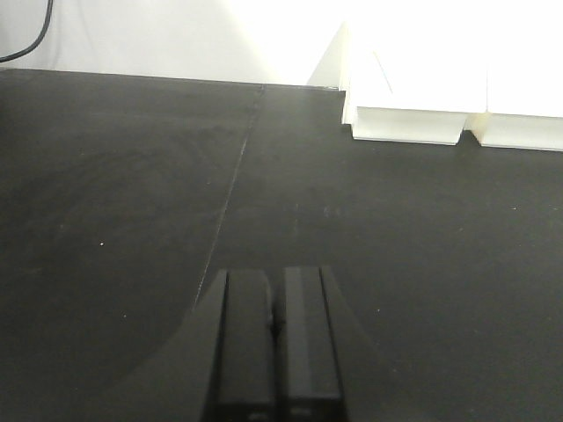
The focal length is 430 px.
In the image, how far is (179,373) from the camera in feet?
0.238

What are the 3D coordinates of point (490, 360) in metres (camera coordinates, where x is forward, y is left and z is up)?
(0.285, -0.142, -0.110)

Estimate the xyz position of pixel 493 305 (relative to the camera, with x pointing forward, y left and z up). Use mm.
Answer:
(326, -164, -85)

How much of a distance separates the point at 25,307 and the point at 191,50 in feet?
1.712

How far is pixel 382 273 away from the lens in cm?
34.8

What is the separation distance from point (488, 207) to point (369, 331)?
0.707 ft

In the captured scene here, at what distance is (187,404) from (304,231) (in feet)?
1.076

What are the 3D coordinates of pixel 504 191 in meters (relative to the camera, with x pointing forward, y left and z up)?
(0.462, -0.244, 0.000)

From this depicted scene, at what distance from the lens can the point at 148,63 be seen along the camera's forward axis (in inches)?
29.07

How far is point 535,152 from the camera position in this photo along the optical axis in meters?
0.536

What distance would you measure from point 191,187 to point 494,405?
1.025 ft

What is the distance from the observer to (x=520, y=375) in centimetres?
27.6

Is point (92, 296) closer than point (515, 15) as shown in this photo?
Yes

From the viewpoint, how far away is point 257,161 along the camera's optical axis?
19.59 inches

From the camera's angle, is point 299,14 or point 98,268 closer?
point 98,268

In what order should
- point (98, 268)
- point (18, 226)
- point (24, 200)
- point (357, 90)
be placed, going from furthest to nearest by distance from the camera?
point (357, 90), point (24, 200), point (18, 226), point (98, 268)

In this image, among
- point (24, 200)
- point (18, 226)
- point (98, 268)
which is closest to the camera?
point (98, 268)

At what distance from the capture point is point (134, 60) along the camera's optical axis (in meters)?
0.737

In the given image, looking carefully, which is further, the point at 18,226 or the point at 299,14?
the point at 299,14

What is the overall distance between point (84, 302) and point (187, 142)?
26.1 centimetres

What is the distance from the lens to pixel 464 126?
56.8cm

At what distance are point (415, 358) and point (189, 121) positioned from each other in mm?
417

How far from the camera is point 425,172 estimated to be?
0.486 m
